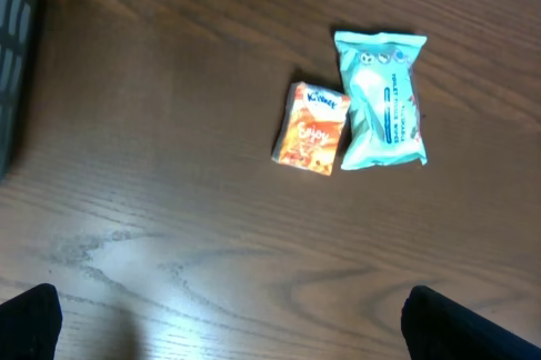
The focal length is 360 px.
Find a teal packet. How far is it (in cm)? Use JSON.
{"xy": [378, 56], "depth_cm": 31.0}
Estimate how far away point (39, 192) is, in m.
0.313
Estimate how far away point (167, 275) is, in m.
0.340
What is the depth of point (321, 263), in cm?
36.4
